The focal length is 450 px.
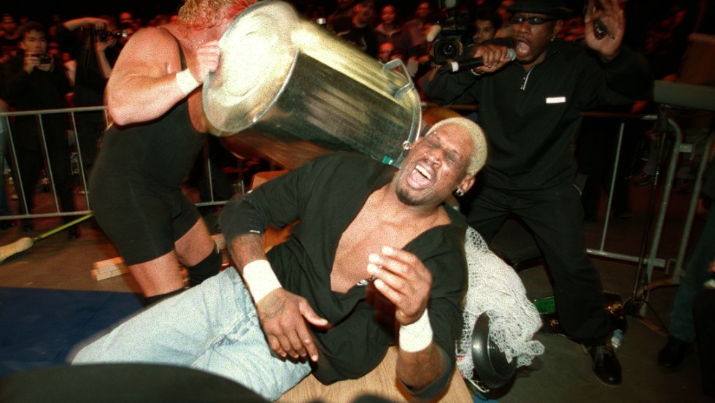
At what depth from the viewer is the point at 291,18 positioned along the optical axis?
6.70 feet

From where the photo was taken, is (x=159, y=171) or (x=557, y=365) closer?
(x=159, y=171)

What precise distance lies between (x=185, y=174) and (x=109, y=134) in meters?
0.37

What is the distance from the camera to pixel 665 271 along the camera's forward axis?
3.88m

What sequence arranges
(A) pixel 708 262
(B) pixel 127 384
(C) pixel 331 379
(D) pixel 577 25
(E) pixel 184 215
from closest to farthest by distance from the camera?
1. (B) pixel 127 384
2. (C) pixel 331 379
3. (E) pixel 184 215
4. (A) pixel 708 262
5. (D) pixel 577 25

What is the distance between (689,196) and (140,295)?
22.5 feet

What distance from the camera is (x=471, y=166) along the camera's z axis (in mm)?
2070

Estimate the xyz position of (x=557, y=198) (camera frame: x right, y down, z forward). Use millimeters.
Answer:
(1190, -20, 2689)

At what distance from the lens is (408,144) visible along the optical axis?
233 cm

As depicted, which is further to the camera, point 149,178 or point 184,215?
point 184,215

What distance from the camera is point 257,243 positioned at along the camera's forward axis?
1.87 meters

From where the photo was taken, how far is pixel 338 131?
2.22 m

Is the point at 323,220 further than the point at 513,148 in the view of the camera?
No

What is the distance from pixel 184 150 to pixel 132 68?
1.33 ft

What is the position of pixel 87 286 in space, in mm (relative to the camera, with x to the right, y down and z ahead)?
(-2249, 709, 3764)

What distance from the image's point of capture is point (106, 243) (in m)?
4.61

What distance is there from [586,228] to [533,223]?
9.43 ft

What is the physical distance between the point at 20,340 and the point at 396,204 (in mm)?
2768

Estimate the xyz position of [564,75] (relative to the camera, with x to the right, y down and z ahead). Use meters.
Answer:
(1.18, -0.72, 2.57)

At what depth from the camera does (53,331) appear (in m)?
3.11

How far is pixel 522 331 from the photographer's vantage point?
2104 mm

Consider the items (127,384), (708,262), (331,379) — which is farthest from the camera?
(708,262)

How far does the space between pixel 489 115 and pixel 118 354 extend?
2322 mm
